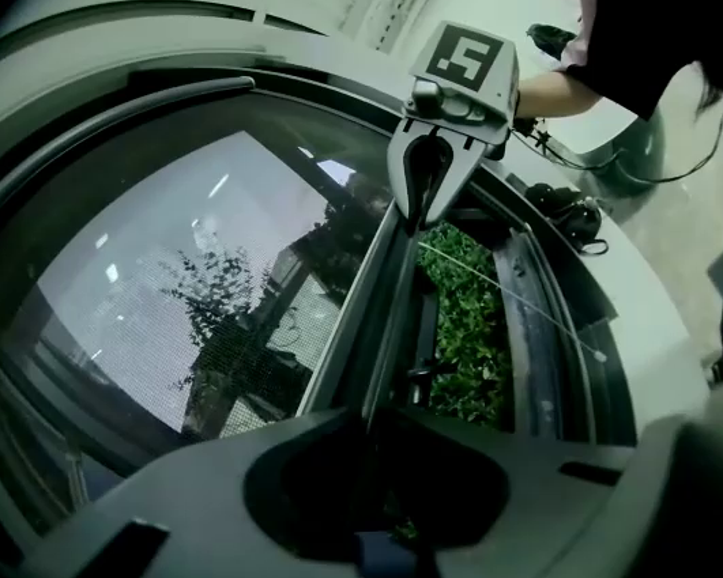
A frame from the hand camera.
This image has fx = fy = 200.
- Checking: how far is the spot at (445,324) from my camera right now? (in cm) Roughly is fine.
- Roughly 69 centimetres from the viewpoint.
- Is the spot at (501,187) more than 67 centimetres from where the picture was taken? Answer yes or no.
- No.
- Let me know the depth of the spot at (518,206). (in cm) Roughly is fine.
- Maybe 44 centimetres.
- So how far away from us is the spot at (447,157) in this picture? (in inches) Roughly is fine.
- Roughly 7 inches.
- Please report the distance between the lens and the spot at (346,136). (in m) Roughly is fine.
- 0.32 metres from the camera.
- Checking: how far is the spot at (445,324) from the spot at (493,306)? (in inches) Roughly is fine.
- That's roughly 7 inches.
